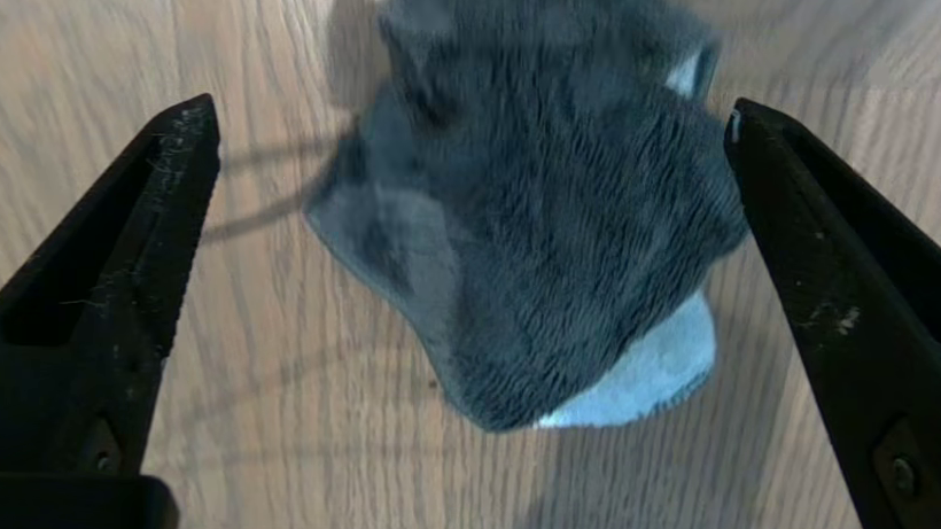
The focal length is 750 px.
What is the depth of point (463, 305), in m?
0.220
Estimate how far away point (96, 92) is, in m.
0.252
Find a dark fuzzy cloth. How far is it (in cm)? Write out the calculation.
Pixel: (527, 208)
Opposite edges: (380, 16), (673, 309)
Size in the image = sqrt((673 - 380)^2 + (309 - 16)^2) = 414 px
Physical size ≈ 12.0 cm
Distance from the camera = focal length * physical size / size in the image = 750 * 12.0 / 414 = 21.7 cm
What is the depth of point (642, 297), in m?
0.215
